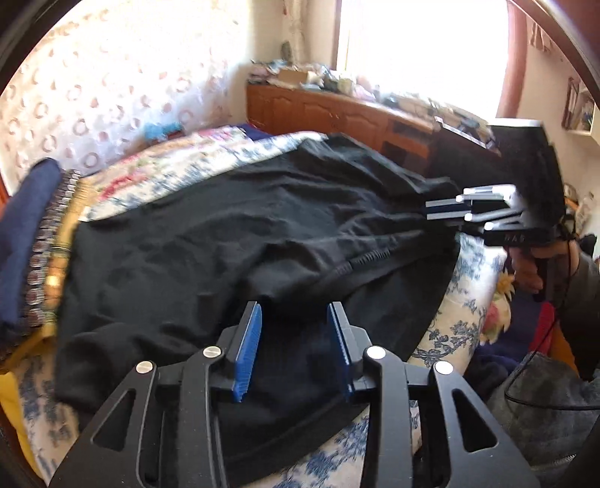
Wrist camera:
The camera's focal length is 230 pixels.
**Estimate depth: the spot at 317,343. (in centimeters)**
15.9

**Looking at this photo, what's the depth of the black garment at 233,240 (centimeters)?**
23.4

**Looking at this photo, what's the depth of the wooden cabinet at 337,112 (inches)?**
52.1

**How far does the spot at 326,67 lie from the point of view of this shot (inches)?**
57.7

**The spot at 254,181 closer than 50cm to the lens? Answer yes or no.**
Yes

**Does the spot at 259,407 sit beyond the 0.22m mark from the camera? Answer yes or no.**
No

